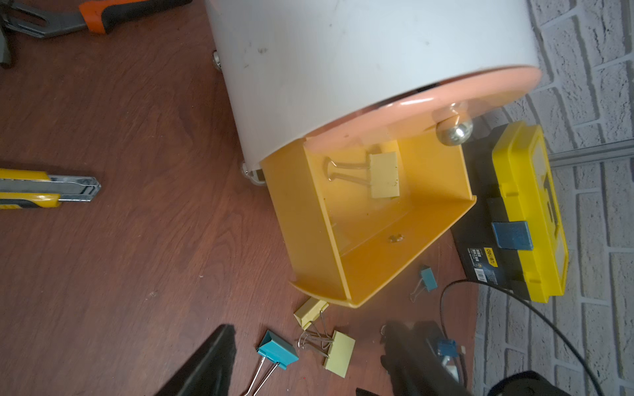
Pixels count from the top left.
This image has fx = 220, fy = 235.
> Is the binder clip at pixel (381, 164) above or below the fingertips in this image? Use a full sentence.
The binder clip at pixel (381, 164) appears above the fingertips in the image.
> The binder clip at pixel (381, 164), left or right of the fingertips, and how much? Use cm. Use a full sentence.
Lining my fingers up with the binder clip at pixel (381, 164) takes a sideways move of 7.9 cm to the right.
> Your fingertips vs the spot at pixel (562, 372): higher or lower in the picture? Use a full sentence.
The fingertips are higher in the picture.
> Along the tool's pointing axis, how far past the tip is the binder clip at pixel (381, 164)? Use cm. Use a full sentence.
In the pointing direction, the distance still to close between the jaws and the binder clip at pixel (381, 164) is 18.3 cm.
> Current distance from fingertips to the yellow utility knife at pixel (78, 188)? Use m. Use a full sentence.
The gap from the gripper tips to the yellow utility knife at pixel (78, 188) is around 0.230 m.
